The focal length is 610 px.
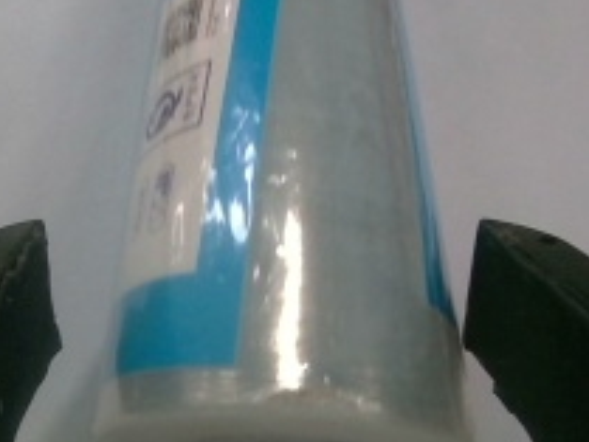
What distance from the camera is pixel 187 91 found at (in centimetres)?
9.2

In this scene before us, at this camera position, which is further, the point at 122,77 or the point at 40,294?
the point at 122,77

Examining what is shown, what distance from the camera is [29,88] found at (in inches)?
6.25

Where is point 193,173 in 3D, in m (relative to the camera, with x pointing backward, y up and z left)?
(-0.085, 0.007, 0.014)

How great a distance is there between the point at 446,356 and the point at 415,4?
169 millimetres

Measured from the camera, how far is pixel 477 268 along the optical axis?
99mm

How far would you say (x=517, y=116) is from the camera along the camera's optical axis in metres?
0.205

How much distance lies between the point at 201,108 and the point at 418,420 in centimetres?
5.4

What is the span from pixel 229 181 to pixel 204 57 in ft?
0.075

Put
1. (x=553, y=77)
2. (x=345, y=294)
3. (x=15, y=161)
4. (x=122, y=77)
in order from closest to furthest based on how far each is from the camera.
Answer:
(x=345, y=294) < (x=15, y=161) < (x=122, y=77) < (x=553, y=77)

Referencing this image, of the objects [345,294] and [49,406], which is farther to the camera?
[49,406]

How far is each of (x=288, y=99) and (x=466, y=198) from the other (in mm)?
105

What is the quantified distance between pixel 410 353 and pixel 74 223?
3.64 inches

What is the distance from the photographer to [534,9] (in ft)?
0.784

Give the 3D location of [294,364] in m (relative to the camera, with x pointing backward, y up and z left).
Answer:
(-0.076, -0.018, 0.000)

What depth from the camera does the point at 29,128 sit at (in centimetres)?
15.2

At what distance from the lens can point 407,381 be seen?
87 millimetres

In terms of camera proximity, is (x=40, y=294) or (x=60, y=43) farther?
(x=60, y=43)

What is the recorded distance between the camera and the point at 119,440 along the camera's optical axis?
0.079 metres

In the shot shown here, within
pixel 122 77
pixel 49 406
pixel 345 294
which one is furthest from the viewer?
pixel 122 77

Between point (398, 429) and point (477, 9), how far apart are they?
0.182 m

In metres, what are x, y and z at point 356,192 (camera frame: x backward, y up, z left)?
(-0.085, 0.004, -0.008)

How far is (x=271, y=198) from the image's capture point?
8.2 cm
